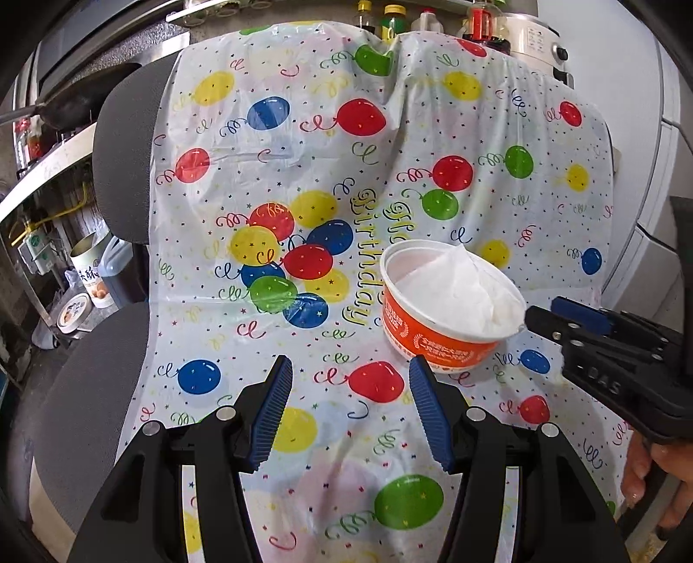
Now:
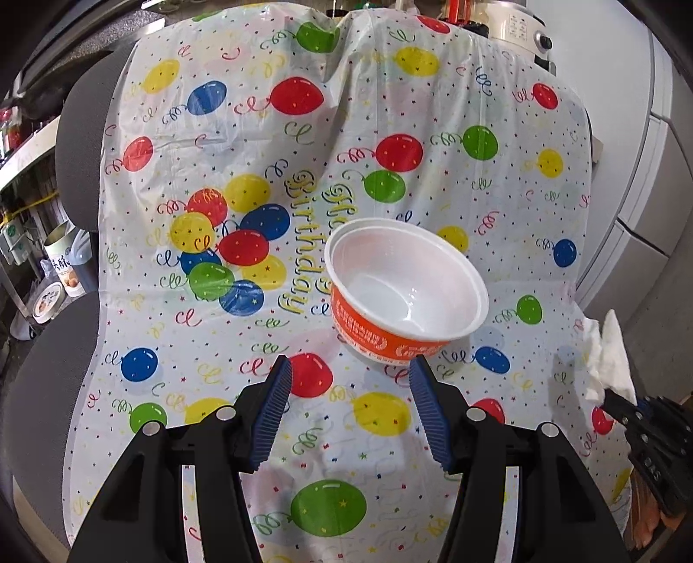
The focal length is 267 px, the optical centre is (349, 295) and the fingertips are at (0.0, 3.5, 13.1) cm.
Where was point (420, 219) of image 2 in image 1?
[472, 235]
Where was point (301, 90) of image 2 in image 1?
[365, 112]
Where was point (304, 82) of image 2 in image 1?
[368, 104]
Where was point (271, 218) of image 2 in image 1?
[335, 234]
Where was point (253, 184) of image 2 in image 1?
[321, 200]
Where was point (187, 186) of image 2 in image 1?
[249, 200]
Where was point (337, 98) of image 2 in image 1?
[397, 120]
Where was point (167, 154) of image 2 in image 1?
[226, 167]
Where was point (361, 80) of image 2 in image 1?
[416, 104]
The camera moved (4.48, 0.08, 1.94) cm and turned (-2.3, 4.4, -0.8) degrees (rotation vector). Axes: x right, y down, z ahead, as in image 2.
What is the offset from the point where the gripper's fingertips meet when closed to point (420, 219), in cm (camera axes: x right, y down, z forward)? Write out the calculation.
In image 1: (472, 235)
Lens distortion: too large to triangulate
Depth ≈ 27.3 cm
Right of the camera ≈ 7.7 cm
Down from the camera ≈ -8.1 cm
Offset = (right, down, depth) - fingertips = (7.7, -8.1, 27.3) - (0.0, 3.5, 13.1) = (7.7, -11.6, 14.2) cm
Between the fingers? no
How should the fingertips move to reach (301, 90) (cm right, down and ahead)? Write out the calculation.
In image 1: (365, 112)
Lens distortion: too large to triangulate
Depth ≈ 18.5 cm
Right of the camera ≈ -4.4 cm
Down from the camera ≈ -18.4 cm
Offset = (right, down, depth) - fingertips = (-4.4, -18.4, 18.5) - (0.0, 3.5, 13.1) = (-4.4, -21.9, 5.4) cm
Between the fingers? no
